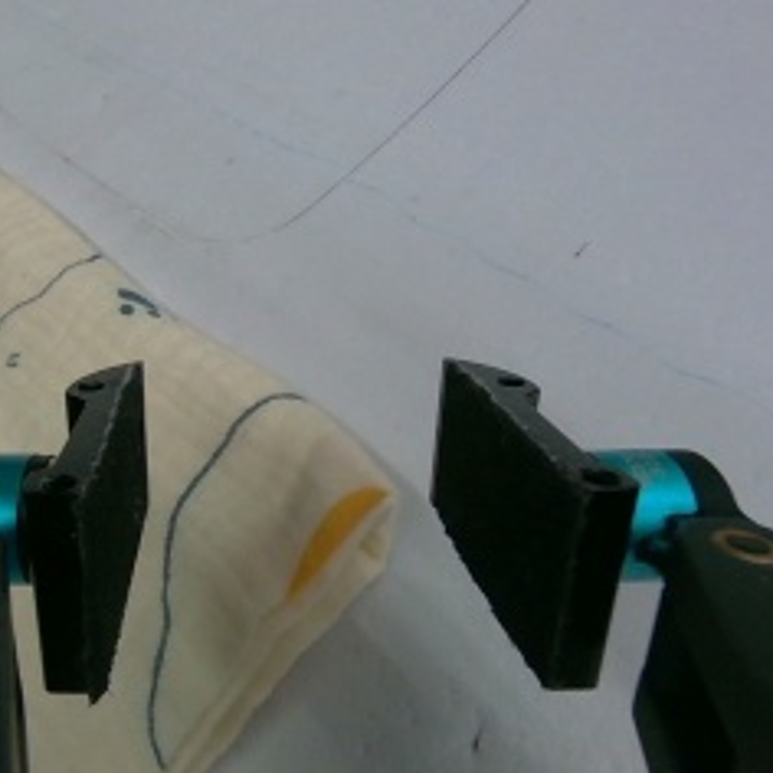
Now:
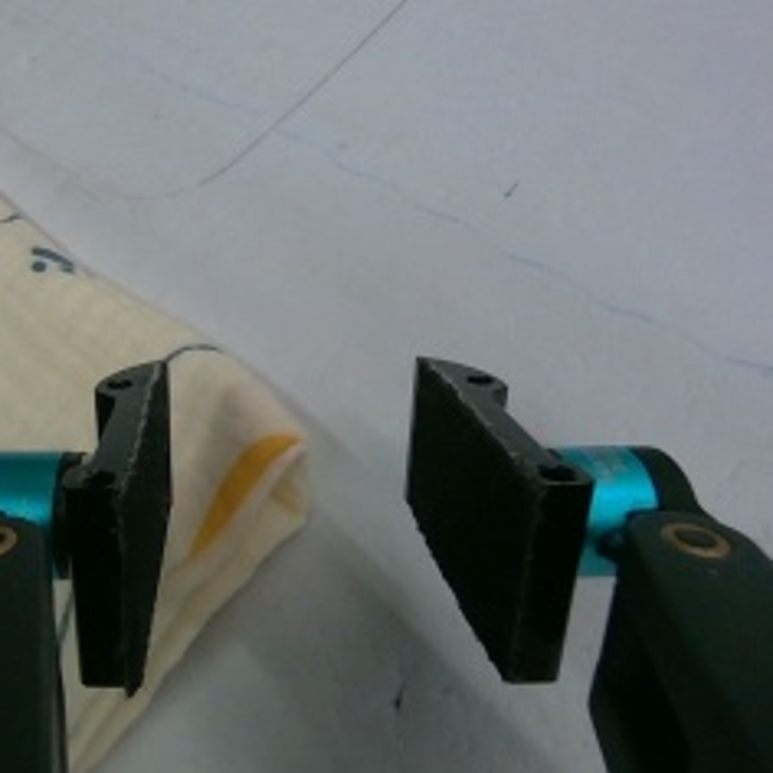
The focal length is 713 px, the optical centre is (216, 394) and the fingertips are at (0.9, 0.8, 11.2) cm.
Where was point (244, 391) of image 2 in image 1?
[331, 442]
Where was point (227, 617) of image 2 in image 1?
[313, 657]
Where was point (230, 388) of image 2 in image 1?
[318, 438]
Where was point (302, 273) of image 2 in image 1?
[379, 325]
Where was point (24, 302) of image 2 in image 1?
[112, 344]
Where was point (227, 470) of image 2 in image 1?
[320, 519]
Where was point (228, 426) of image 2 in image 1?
[318, 476]
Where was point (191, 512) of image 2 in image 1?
[284, 557]
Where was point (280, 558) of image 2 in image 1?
[363, 602]
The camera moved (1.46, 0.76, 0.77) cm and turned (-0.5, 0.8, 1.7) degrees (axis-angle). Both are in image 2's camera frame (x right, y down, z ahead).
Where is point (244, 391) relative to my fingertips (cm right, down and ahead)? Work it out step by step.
In image 1: (331, 442)
Lens distortion: small
Corrected for the turn = (331, 442) rotated by (0.5, -0.8, -1.7) degrees = (322, 432)
Shift in x = 322 - 244 = 78 px
Pixels from centre = 322 - 216 = 106 px
Depth = (focal length * move right - pixels from centre * move ahead) / shift = (713 * 1.46 - 106 * 0.77) / 78 = (1040.98 - 81.62) / 78 = 959.36 / 78 = 12.3 cm
Right of the camera = (x - centre x) * depth / focal length = (244 - 216) * 12.3 / 713 = 0.5 cm
Down from the camera = (y - centre y) * depth / focal length = (391 - 394) * 12.3 / 713 = -0.1 cm
Offset = (right, down, depth) - fingertips = (0.5, -0.1, 12.3) - (0.9, 0.8, 11.2) = (-0.4, -0.9, 1.1) cm
Between the fingers? maybe
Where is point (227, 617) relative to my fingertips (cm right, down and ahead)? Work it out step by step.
In image 1: (313, 657)
Lens distortion: small
Corrected for the turn = (313, 657) rotated by (0.5, -0.8, -1.7) degrees = (310, 647)
Shift in x = 310 - 227 = 83 px
Pixels from centre = 310 - 216 = 94 px
Depth = (focal length * move right - pixels from centre * move ahead) / shift = (713 * 1.46 - 94 * 0.77) / 83 = (1040.98 - 72.38) / 83 = 968.6 / 83 = 11.7 cm
Right of the camera = (x - centre x) * depth / focal length = (227 - 216) * 11.7 / 713 = 0.2 cm
Down from the camera = (y - centre y) * depth / focal length = (617 - 394) * 11.7 / 713 = 3.7 cm
Offset = (right, down, depth) - fingertips = (0.2, 3.7, 11.7) - (0.9, 0.8, 11.2) = (-0.7, 2.9, 0.5) cm
Between the fingers? no
